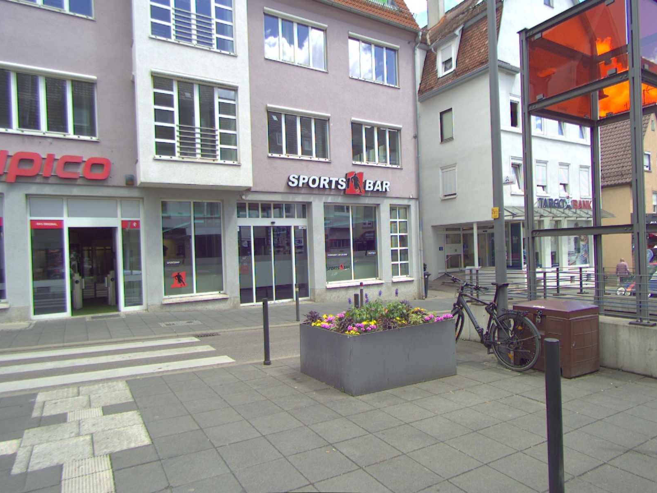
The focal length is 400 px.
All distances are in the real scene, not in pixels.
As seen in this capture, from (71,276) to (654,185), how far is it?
3447 cm

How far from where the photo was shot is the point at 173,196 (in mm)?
11557

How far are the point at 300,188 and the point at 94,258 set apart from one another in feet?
35.4

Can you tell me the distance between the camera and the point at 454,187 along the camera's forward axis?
20923 millimetres

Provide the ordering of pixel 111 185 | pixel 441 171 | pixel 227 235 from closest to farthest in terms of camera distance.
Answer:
pixel 111 185 → pixel 227 235 → pixel 441 171

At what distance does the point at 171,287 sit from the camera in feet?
38.1

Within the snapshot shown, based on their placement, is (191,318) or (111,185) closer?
(191,318)

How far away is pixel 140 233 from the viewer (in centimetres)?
1107

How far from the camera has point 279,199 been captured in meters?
13.5

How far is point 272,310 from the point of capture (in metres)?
11.4

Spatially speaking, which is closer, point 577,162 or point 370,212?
point 370,212

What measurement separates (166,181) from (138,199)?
99 cm

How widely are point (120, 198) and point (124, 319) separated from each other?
10.9 feet

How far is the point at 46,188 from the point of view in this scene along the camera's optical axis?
32.1ft

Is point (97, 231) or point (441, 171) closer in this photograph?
point (97, 231)

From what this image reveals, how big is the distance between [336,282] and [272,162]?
14.9ft

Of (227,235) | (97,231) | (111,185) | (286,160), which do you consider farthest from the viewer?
(97,231)

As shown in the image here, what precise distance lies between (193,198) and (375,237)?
6928 mm

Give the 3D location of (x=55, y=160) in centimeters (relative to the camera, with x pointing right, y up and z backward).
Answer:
(-675, 205, -979)

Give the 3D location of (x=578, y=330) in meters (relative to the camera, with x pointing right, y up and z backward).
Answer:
(3.15, -1.01, -5.20)

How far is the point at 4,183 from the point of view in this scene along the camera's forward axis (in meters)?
9.32

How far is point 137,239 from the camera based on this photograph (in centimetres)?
1088

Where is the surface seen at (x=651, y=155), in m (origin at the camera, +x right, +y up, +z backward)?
(21.90, 5.90, -28.19)
